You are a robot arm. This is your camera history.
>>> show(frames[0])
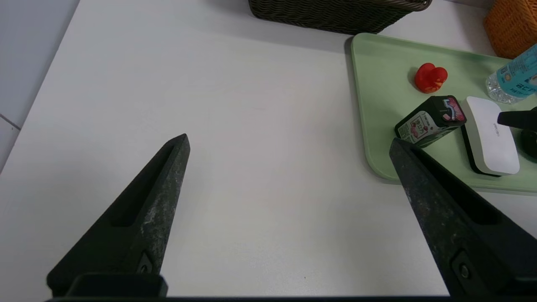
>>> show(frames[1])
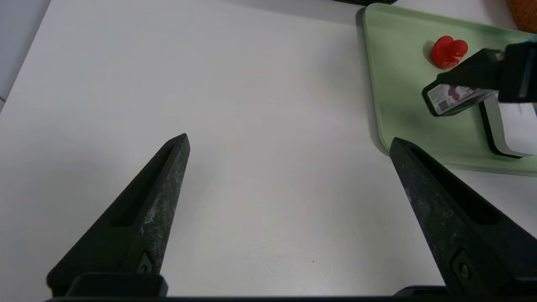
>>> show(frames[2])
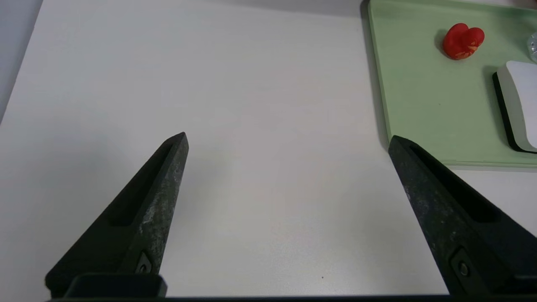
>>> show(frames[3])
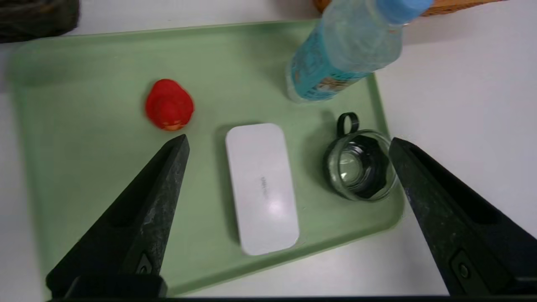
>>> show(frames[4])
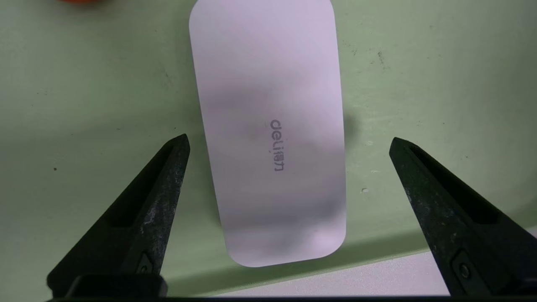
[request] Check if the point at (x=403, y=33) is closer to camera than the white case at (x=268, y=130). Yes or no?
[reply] no
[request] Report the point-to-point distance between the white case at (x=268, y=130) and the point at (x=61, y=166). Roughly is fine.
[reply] about 5 inches
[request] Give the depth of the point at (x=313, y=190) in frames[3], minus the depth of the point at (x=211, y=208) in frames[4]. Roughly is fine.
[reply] 6 inches
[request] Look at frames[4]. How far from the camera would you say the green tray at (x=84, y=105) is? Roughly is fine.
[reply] about 5 inches
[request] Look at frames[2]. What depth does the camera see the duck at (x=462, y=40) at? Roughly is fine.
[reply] about 14 inches
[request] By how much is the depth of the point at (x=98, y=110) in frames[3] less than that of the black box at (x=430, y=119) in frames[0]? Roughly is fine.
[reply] 3 inches
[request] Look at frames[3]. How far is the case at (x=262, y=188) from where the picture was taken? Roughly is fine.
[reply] about 10 inches
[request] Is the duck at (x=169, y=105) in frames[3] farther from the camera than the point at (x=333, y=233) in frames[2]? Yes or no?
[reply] no
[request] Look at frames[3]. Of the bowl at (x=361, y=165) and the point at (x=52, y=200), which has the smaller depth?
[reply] the point at (x=52, y=200)
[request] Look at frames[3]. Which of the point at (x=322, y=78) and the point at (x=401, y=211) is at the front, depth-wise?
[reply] the point at (x=322, y=78)
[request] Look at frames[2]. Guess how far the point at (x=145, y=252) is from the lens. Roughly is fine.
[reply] about 3 inches
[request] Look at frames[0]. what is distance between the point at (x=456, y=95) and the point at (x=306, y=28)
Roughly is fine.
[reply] about 11 inches
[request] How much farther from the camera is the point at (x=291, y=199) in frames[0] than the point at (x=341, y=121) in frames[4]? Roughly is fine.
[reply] 8 inches
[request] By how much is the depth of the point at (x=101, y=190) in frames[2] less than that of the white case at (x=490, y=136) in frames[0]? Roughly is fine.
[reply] 5 inches
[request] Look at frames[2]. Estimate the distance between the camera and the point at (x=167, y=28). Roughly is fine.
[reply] about 13 inches
